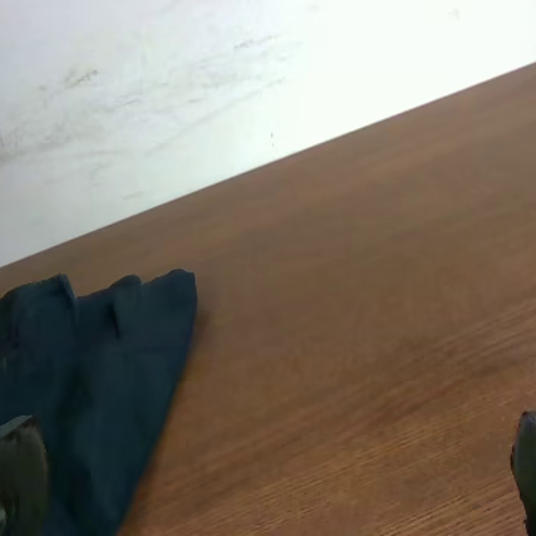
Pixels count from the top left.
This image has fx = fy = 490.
- how far left or right do the fingers have to go to be in line with the dark garment at x=54, y=356
- Left by 15.4 centimeters.
- i need the depth for the dark garment at x=54, y=356
- About 32.6 centimeters.
